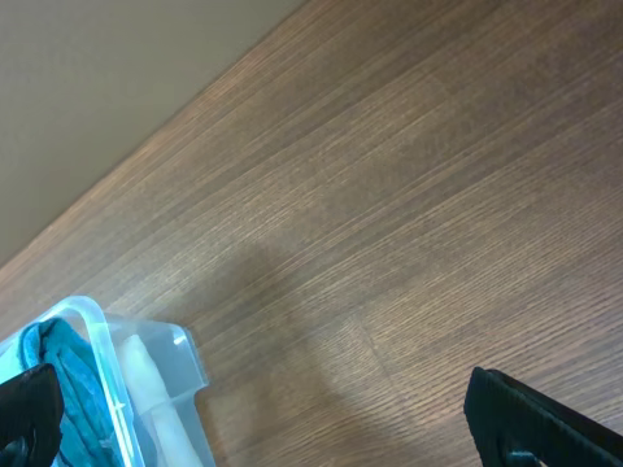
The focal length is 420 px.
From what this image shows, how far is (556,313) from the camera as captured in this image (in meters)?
0.318

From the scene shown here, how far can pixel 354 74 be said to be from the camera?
401 mm

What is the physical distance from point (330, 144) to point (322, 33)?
0.393 ft

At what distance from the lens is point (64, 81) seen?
350 mm

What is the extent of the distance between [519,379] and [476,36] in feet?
0.920

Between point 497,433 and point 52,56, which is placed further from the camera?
point 52,56

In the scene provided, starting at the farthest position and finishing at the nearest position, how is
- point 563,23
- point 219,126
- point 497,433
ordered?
point 219,126 → point 563,23 → point 497,433

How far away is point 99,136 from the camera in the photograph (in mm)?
423

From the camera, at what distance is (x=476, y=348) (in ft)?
1.078

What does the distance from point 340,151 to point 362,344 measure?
17.2 cm

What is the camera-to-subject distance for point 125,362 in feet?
1.005

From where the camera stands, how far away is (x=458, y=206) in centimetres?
35.1

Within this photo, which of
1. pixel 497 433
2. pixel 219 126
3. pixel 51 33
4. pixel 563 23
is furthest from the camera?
pixel 219 126

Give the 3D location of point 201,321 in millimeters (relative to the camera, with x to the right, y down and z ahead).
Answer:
(-107, 85, 402)

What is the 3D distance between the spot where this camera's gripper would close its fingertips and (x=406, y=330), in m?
0.268

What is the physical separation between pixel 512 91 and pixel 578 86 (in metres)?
0.045

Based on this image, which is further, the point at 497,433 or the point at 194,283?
the point at 194,283

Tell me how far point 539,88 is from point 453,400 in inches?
9.98

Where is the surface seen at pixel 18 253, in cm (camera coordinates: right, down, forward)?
(-36.7, 2.5, 49.4)

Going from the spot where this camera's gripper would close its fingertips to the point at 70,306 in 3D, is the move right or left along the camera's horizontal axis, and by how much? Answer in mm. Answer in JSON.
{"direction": "left", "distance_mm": 164}

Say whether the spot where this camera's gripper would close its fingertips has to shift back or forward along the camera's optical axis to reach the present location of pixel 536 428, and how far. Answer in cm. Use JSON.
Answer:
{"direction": "back", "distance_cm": 1.8}

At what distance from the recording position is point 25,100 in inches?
13.50

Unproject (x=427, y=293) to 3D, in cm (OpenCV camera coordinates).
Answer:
(9.2, 4.8, 34.6)

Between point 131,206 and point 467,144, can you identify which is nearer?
point 467,144

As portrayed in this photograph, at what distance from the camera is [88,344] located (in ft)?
0.938

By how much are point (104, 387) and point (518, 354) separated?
0.294 metres

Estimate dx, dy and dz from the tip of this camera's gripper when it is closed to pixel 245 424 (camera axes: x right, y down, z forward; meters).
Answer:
(-0.050, 0.136, 0.275)
